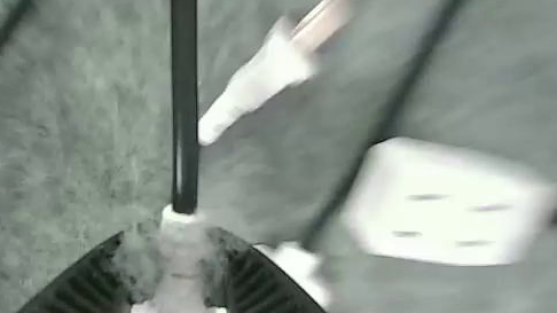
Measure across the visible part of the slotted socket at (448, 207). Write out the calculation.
Actual size ≈ 3.5 cm
Opposite edges: (438, 262), (460, 147)
Size in pixels = √((460 - 438)² + (262 - 147)²) = 117 px
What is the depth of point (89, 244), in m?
0.169
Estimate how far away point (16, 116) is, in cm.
15.3
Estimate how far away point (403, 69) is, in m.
0.147
